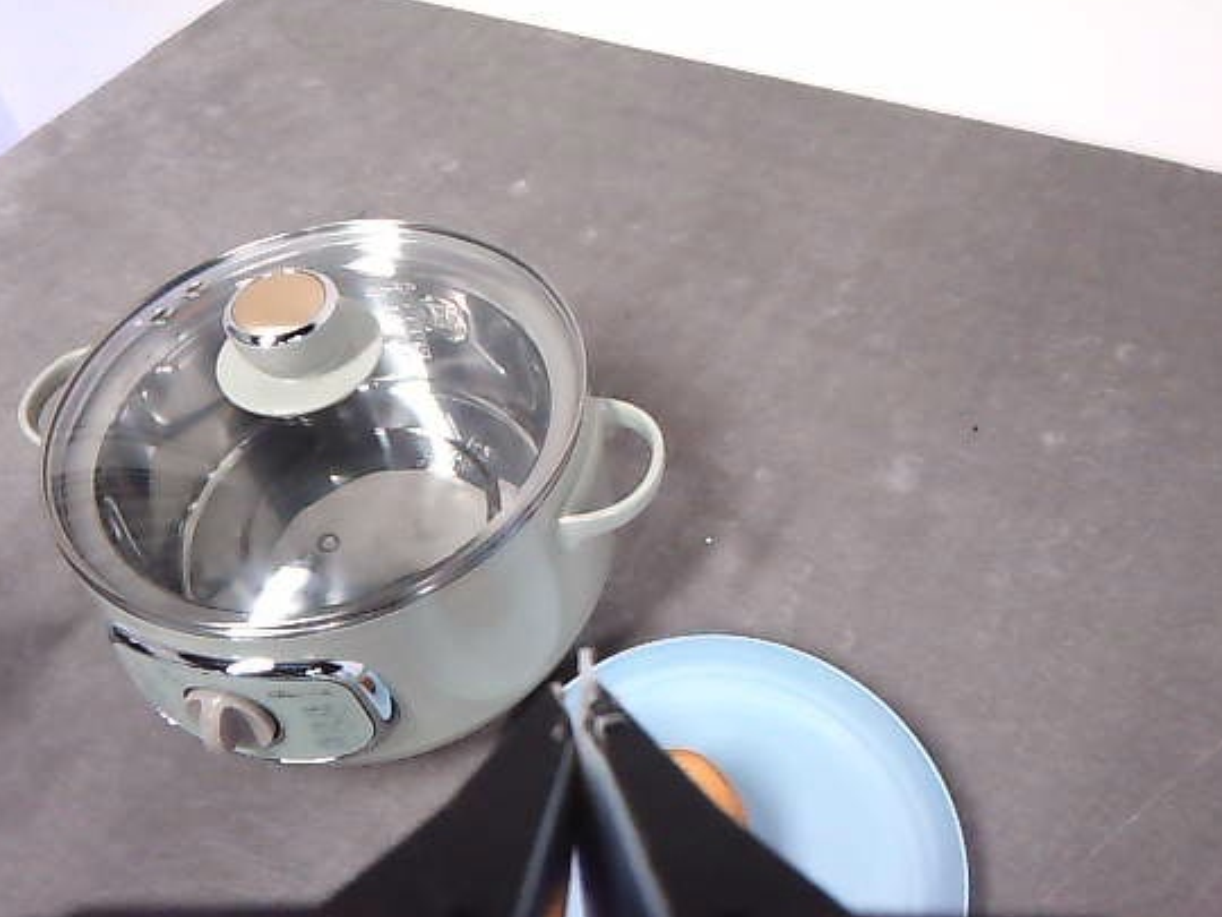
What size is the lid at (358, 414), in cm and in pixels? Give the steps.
True size: about 23.7 cm
Opposite edges: (48, 503), (583, 350)
Size in pixels = sqrt((583 - 48)^2 + (503 - 350)^2) = 556 px
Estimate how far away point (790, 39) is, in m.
0.797
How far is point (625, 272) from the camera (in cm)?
69.1
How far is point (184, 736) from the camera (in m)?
0.509
